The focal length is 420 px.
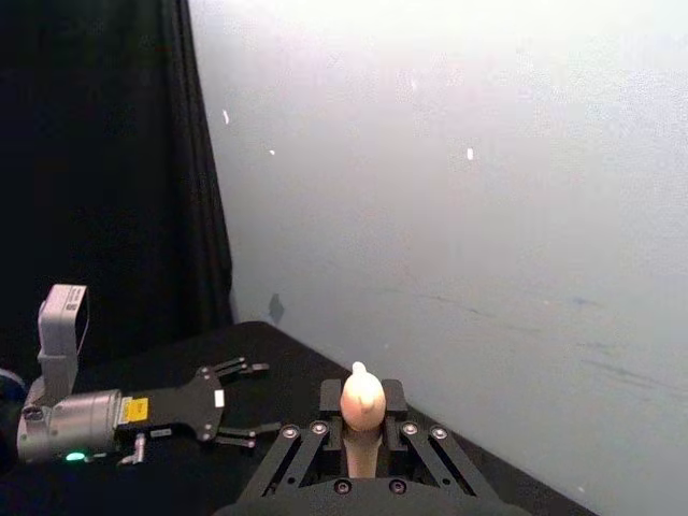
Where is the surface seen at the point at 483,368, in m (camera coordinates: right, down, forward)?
(0.171, 0.133, 0.510)

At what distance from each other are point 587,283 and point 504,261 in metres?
0.085

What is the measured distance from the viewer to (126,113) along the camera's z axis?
0.905 m

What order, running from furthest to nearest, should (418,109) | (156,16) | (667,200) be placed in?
1. (156,16)
2. (418,109)
3. (667,200)

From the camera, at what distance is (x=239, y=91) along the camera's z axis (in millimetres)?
837

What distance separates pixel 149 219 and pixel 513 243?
0.808 m

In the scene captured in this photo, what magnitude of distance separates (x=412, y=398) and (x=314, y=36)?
1.821ft

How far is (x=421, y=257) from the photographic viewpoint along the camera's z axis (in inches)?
21.71

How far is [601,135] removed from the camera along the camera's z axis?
359mm

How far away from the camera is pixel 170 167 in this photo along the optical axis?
974mm

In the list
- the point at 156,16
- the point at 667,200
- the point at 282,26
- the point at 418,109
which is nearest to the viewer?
the point at 667,200

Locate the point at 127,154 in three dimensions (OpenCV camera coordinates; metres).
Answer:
(-0.466, -0.227, 0.916)

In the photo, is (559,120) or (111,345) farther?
(111,345)

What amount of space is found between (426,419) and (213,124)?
2.524ft

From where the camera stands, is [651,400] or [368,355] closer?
[651,400]

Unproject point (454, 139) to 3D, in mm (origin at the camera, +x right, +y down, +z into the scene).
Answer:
(127, -134, 475)

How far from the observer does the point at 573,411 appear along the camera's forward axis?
43.1 centimetres

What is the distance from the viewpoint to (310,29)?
2.064 ft

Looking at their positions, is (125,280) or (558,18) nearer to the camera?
(558,18)

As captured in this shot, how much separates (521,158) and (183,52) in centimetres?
82.1

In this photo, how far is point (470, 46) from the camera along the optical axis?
435 mm

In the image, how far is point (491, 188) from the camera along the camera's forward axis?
1.482 feet

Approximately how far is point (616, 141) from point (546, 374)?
0.242 m
